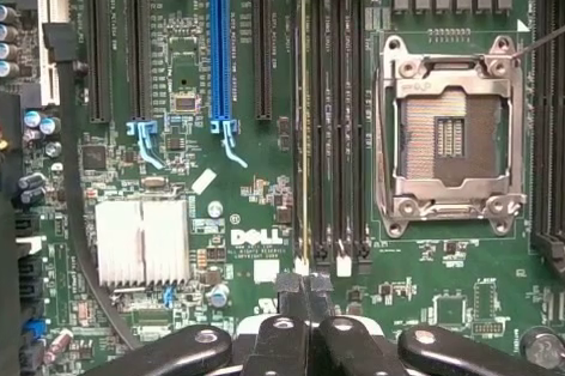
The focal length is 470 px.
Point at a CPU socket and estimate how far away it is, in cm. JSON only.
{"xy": [449, 109], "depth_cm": 24.0}
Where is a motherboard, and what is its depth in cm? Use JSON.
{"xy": [314, 97], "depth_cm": 24.0}
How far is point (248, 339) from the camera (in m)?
0.105
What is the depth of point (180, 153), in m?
0.243
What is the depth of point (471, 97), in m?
0.239
